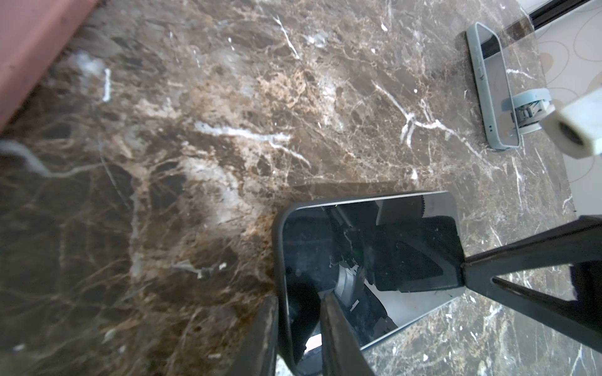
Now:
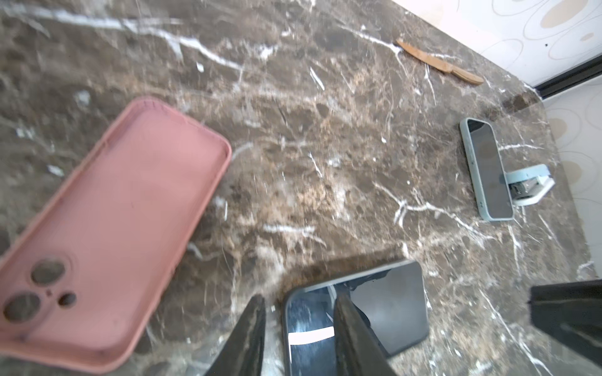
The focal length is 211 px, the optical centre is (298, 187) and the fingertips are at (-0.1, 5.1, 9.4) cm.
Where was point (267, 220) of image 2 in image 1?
[203, 114]
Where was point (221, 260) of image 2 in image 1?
[100, 178]
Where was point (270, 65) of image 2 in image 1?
out of view
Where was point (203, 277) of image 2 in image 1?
[55, 213]
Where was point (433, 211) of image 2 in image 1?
[443, 131]
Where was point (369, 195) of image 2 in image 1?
[368, 100]
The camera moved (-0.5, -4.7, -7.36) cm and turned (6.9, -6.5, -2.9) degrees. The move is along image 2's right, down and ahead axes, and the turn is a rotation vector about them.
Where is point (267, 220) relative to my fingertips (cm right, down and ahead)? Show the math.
Same point in image 1: (203, 114)
Lens distortion: small
Corrected for the turn = (203, 114) rotated by (-6.9, 6.5, 2.9) degrees = (236, 140)
Shift in y = 140 - 220 = -80 px
Pixels from centre = 140 - 187 = -47 px
Depth = (focal length × move down - pixels from centre × move ahead) / shift = (211 × (-4.7) - (-47) × (-7.36)) / (-80) = (-991.7 - 345.92) / (-80) = -1337.62 / (-80) = 16.7 cm
Right of the camera = (x - centre x) × depth / focal length = (267 - 298) × 16.7 / 211 = -2.5 cm
Down from the camera = (y - centre y) × depth / focal length = (220 - 187) × 16.7 / 211 = 2.6 cm
Offset = (right, down, depth) - fingertips = (-2.5, 2.6, 16.7) - (-0.1, 5.1, 9.4) = (-2.4, -2.5, 7.3) cm
Between the fingers? no
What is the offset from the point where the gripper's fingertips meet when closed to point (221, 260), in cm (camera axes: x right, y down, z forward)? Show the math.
Same point in image 1: (100, 178)
Lens distortion: small
Corrected for the turn = (100, 178) rotated by (-6.9, 6.5, 2.9) degrees = (141, 195)
Shift in x = 141 - 221 = -80 px
Pixels from centre = 141 - 298 = -157 px
Depth = (focal length × move right - pixels from centre × move ahead) / shift = (211 × (-0.5) - (-157) × (-7.36)) / (-80) = (-105.5 - 1155.52) / (-80) = -1261.02 / (-80) = 15.8 cm
Right of the camera ≈ -5.8 cm
Down from the camera ≈ 5.1 cm
Offset = (right, down, depth) - fingertips = (-5.8, 5.1, 15.8) - (-0.1, 5.1, 9.4) = (-5.7, 0.0, 6.4) cm
Between the fingers? no
